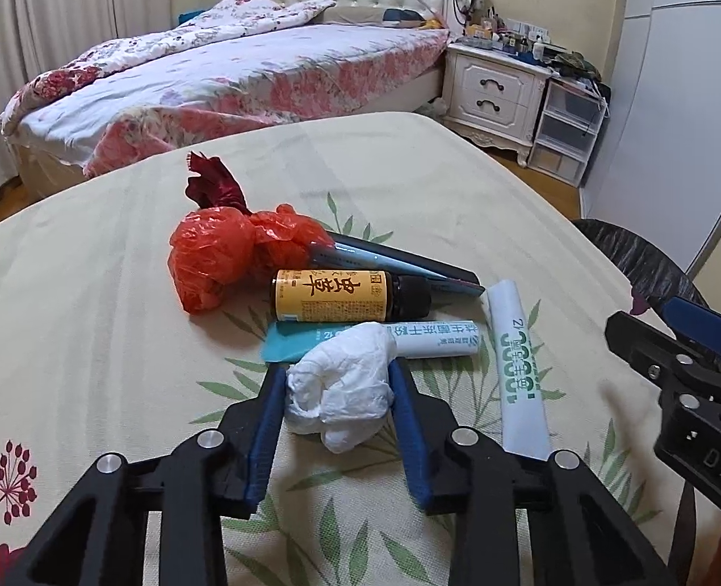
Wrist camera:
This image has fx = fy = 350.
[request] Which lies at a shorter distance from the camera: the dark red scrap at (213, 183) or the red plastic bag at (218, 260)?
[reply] The red plastic bag.
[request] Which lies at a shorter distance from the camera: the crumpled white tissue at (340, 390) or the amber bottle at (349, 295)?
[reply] The crumpled white tissue.
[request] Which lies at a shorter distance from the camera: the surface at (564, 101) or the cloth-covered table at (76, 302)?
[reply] The cloth-covered table at (76, 302).
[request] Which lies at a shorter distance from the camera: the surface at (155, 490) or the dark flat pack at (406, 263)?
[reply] The surface at (155, 490).
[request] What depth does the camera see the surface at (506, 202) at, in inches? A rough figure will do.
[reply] About 9 in.
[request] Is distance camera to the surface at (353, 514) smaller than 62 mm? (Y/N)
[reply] N.
